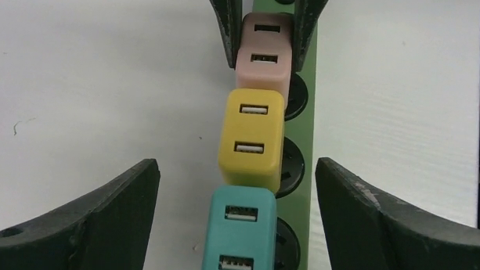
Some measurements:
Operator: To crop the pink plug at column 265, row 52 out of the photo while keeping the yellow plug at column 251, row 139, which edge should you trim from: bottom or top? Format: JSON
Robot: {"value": "top"}
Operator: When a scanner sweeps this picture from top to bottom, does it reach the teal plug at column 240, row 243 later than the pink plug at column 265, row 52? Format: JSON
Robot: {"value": "yes"}
